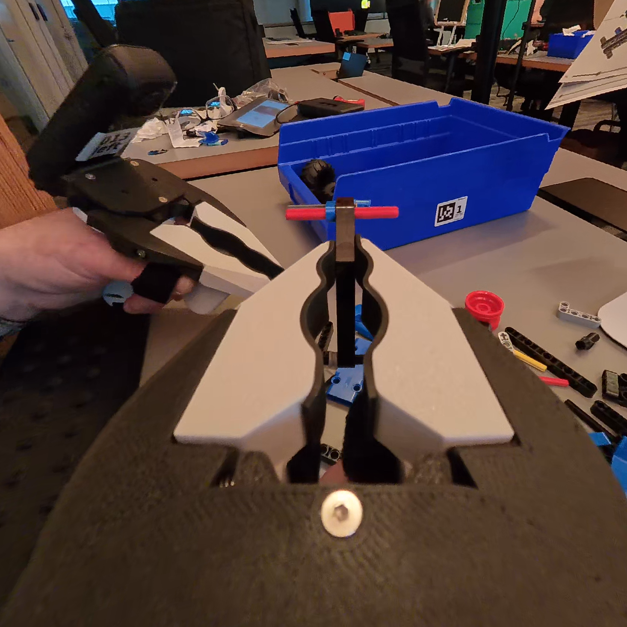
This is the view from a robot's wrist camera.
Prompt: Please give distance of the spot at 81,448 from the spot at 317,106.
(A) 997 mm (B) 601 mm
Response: (B) 601 mm

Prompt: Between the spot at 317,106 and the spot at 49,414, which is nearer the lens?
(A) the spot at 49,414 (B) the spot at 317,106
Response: (A) the spot at 49,414

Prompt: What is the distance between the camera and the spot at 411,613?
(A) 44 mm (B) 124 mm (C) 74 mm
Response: (A) 44 mm

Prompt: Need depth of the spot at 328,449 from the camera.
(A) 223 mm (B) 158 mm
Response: (A) 223 mm

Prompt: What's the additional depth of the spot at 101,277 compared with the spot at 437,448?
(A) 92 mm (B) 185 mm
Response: (B) 185 mm

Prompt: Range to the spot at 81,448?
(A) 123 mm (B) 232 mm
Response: (B) 232 mm

